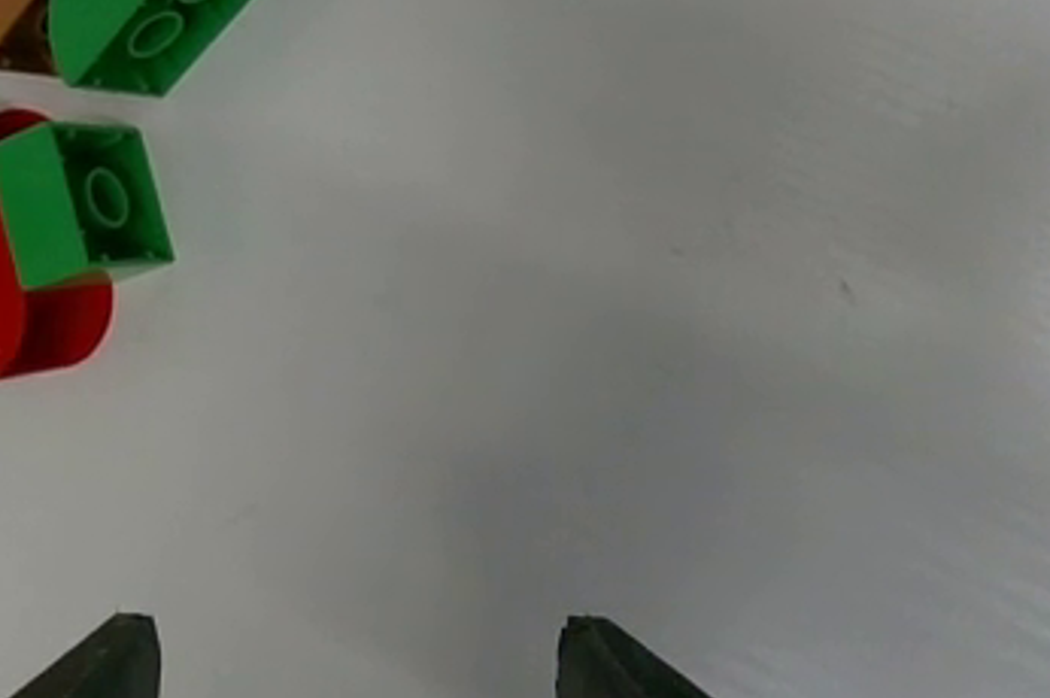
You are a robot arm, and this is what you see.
How wide is the green lego brick at (74,183), so I know how far to open the claw? Use inches.
1.4

